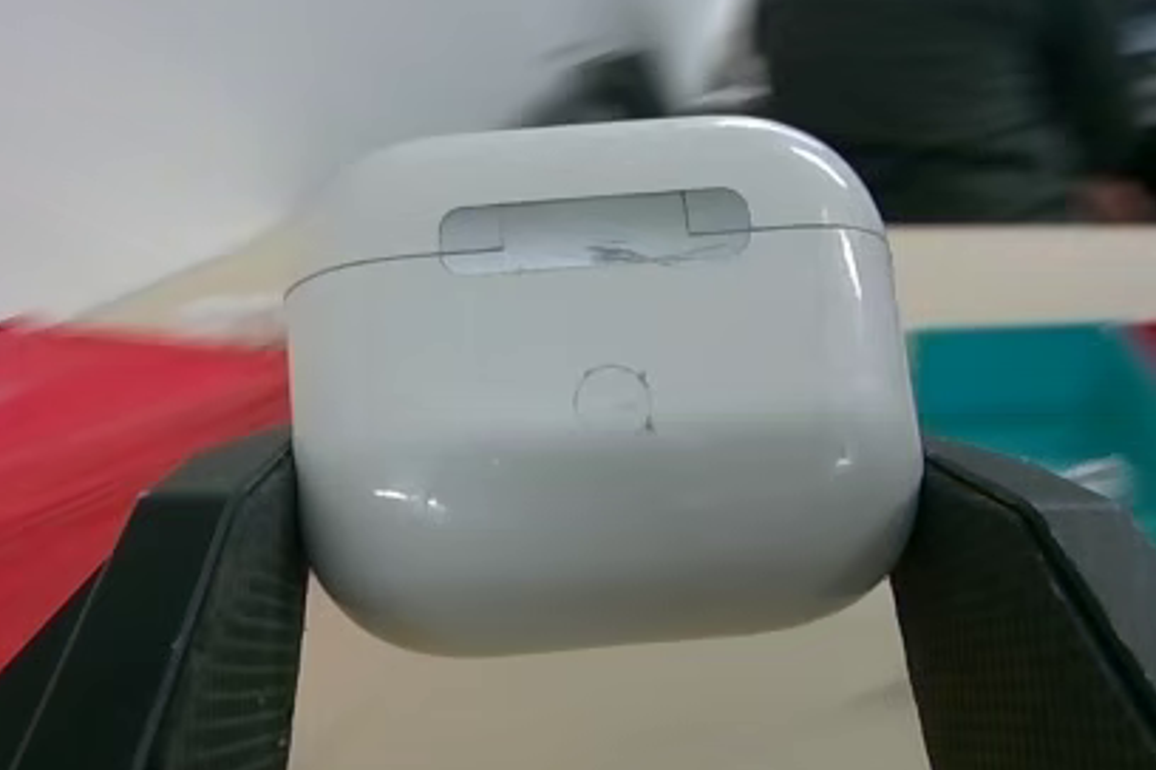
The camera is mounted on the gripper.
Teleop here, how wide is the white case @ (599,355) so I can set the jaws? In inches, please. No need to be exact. 2 in
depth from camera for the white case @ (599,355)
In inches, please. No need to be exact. 4 in
